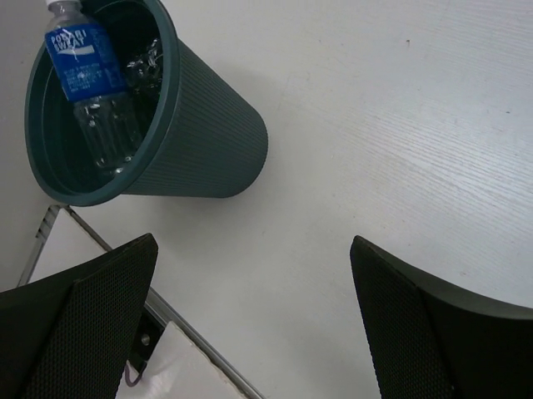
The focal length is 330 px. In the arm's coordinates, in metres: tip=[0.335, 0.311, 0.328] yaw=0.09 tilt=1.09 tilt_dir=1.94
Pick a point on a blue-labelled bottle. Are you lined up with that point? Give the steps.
Blue-labelled bottle: at (78, 45)
Where the gripper would land, going straight down: (374, 246)
Offset right in the image ~ -0.240 m
Offset up in the image ~ 0.202 m
Image right, in the arm's axes = (cos(yaw), sin(yaw)) = (cos(0.09), sin(0.09)) = (0.996, 0.090)
Image up, in the arm's axes = (-sin(yaw), cos(yaw)) = (-0.090, 0.996)
Move = offset right * image right + offset up * image up = -0.240 * (0.996, 0.090) + 0.202 * (-0.090, 0.996) = (-0.257, 0.180) m
Goal = tip + move = (0.335, 0.311) + (-0.257, 0.180) = (0.078, 0.491) m
Length of the move = sqrt((-0.257)**2 + 0.180**2) = 0.314 m
Lined up (within 0.02 m)? 0.314 >= 0.02, so no
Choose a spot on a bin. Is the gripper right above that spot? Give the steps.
Bin: at (204, 145)
Where the gripper would land, going straight down: (374, 246)
Offset right in the image ~ -0.144 m
Offset up in the image ~ 0.106 m
Image right, in the arm's axes = (cos(yaw), sin(yaw)) = (cos(0.09), sin(0.09)) = (0.996, 0.090)
Image up, in the arm's axes = (-sin(yaw), cos(yaw)) = (-0.090, 0.996)
Move = offset right * image right + offset up * image up = -0.144 * (0.996, 0.090) + 0.106 * (-0.090, 0.996) = (-0.153, 0.093) m
Goal = tip + move = (0.335, 0.311) + (-0.153, 0.093) = (0.182, 0.404) m
Length of the move = sqrt((-0.153)**2 + 0.093**2) = 0.179 m
Lined up (within 0.02 m)? 0.179 >= 0.02, so no
